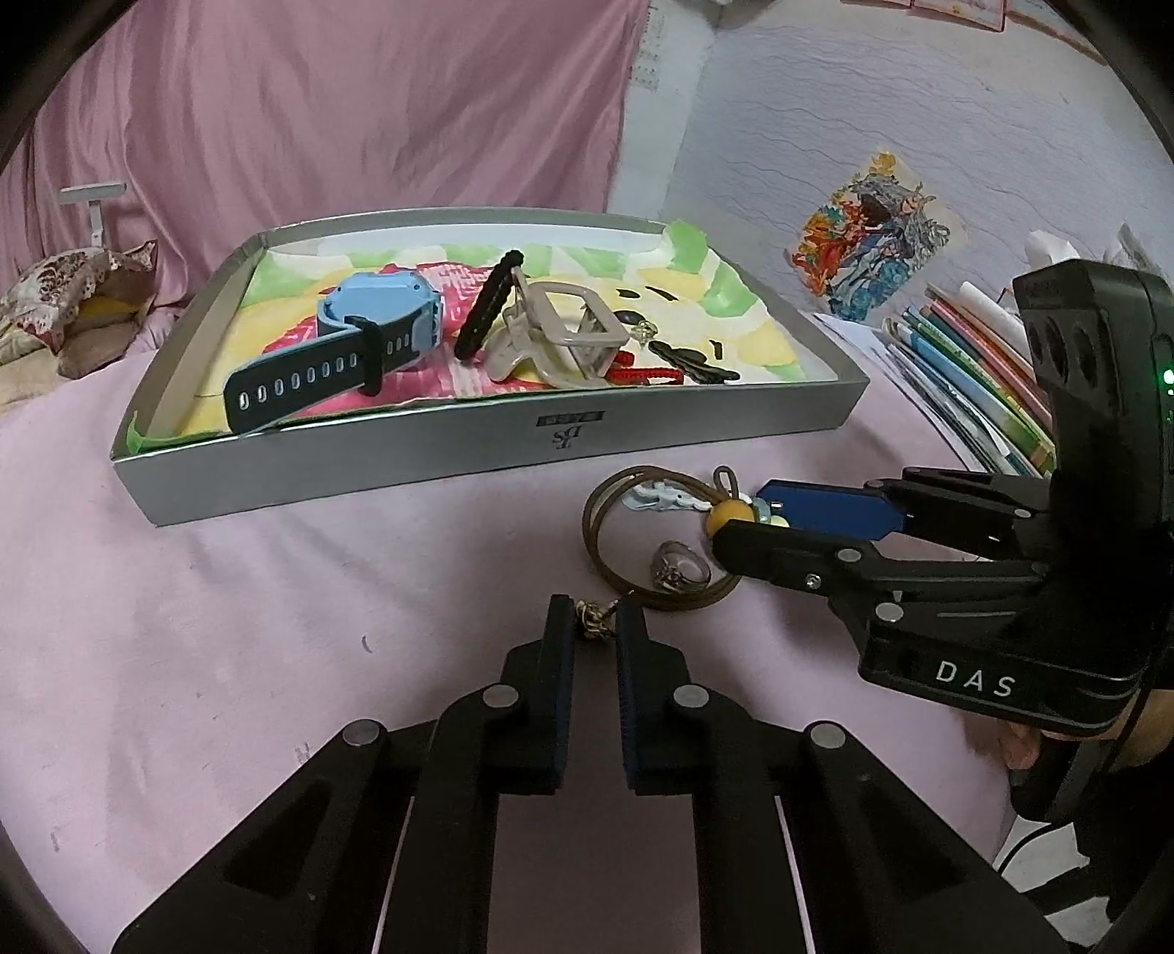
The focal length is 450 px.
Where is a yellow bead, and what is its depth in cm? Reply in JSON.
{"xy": [727, 511], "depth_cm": 15.4}
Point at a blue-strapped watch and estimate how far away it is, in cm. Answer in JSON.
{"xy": [348, 356], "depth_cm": 11.9}
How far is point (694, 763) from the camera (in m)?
0.066
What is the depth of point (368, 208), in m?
0.851
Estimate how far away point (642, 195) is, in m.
1.119
